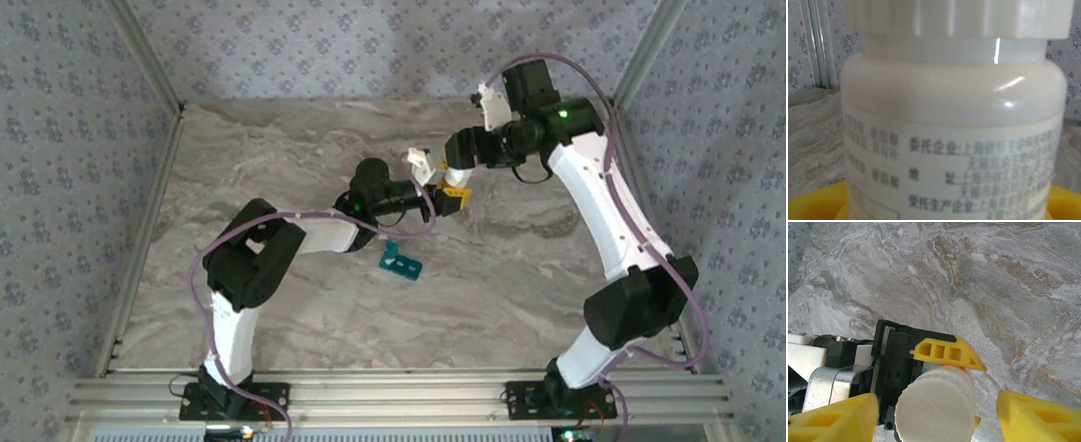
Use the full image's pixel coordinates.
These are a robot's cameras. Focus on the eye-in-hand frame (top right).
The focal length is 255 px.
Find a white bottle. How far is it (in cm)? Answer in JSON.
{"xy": [954, 98], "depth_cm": 4.3}
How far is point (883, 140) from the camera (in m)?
0.047
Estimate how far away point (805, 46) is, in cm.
61.5
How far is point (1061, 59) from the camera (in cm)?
53.0
